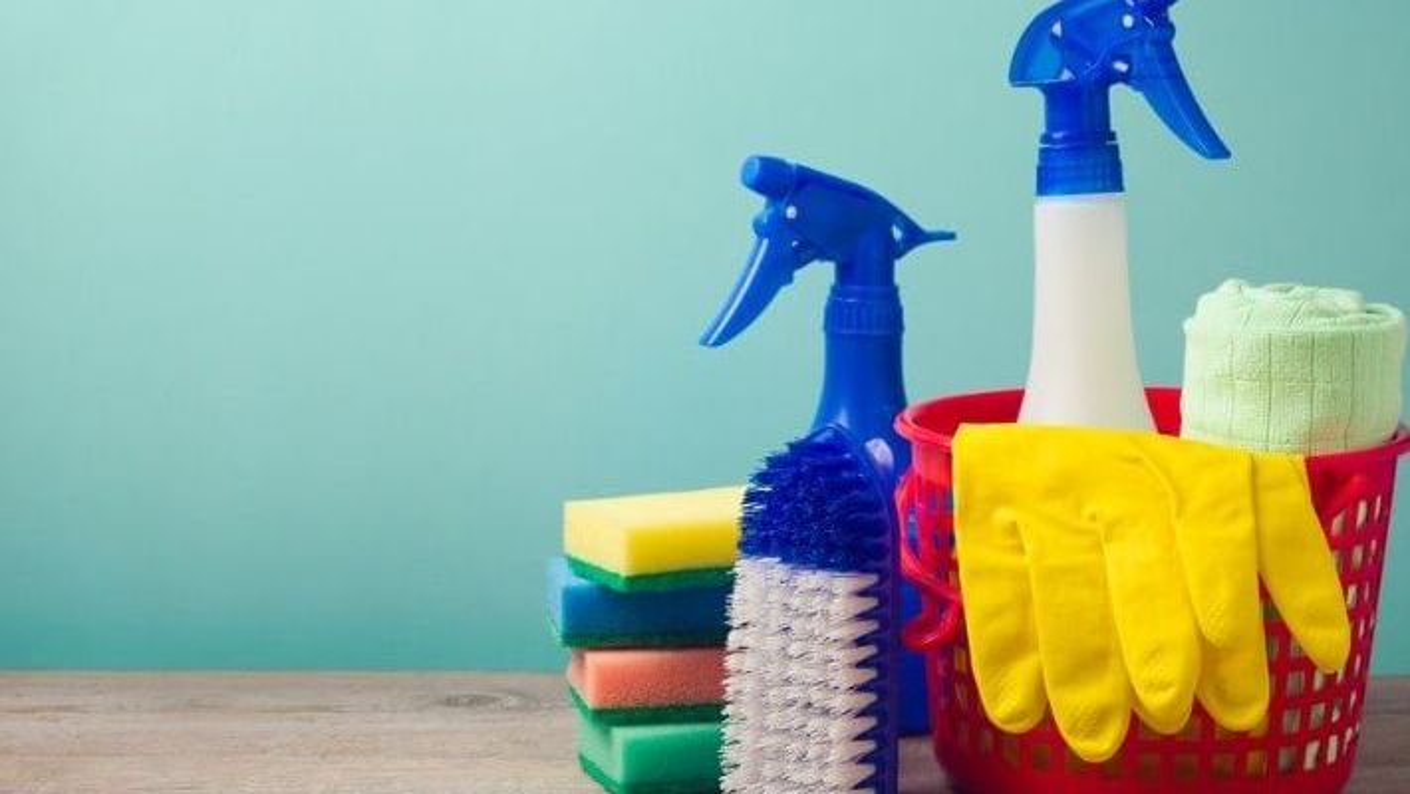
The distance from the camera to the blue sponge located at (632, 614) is 51.9 in.
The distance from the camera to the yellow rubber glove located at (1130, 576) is 46.8 in.
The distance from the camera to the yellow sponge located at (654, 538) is 51.3 in.
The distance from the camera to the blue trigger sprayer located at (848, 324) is 53.5 in.
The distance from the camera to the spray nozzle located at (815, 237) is 52.7 in.
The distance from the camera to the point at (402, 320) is 62.6 in.
